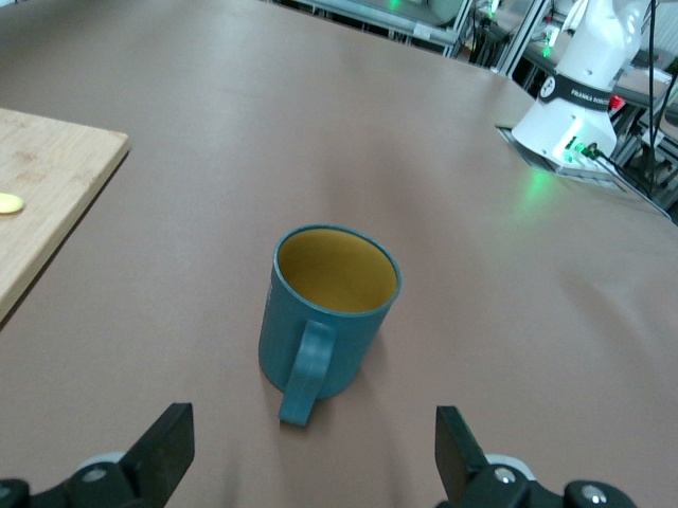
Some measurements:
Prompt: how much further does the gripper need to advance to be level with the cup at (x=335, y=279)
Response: 141 millimeters.

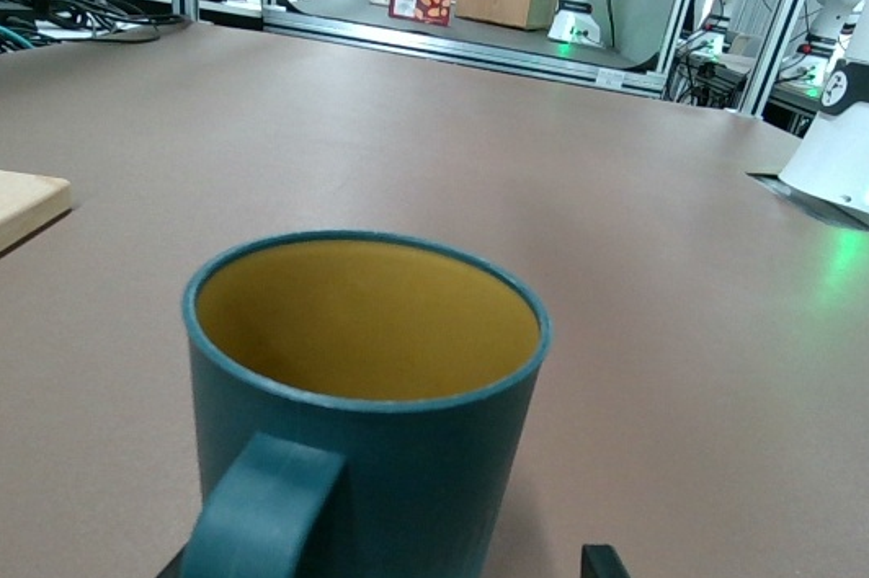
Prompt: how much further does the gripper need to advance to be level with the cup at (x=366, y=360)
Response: 28 millimeters.

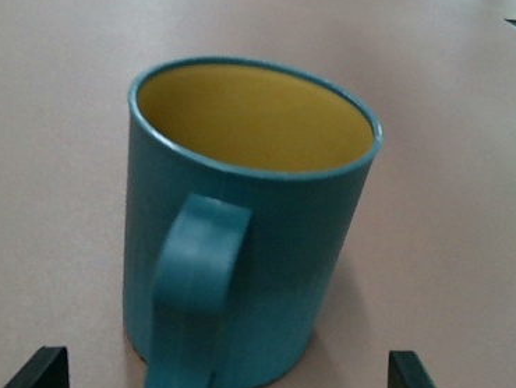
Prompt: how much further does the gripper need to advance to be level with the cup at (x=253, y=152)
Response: 60 millimeters.

